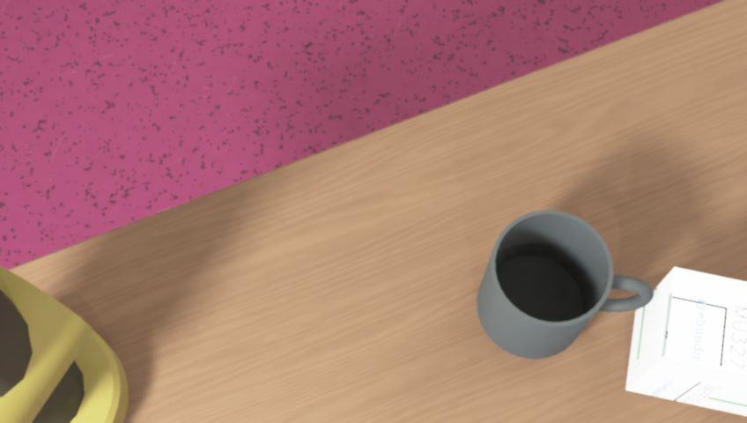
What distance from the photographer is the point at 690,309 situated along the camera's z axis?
26.22 inches

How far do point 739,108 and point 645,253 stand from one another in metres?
0.155

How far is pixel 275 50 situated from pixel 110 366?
1.140 meters

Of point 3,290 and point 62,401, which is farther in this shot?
point 62,401

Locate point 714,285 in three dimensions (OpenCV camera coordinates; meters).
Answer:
(0.225, 0.048, 0.673)

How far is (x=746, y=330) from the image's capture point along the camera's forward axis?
2.169 feet

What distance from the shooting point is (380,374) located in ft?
2.476

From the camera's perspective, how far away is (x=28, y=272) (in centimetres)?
78.1

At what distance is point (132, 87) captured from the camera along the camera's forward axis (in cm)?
176.1

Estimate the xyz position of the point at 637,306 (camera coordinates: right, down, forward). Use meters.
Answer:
(0.189, 0.068, 0.733)

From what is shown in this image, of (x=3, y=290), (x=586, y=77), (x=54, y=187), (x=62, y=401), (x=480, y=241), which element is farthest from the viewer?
(x=54, y=187)

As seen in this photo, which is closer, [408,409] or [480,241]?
[408,409]

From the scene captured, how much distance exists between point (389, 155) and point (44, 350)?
328mm

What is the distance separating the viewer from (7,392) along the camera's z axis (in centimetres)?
58.5

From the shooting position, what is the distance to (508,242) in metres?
0.736

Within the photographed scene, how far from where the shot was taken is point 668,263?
31.05 inches

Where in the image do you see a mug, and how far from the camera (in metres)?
(550,284), 0.777 metres

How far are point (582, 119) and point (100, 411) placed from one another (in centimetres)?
43.7
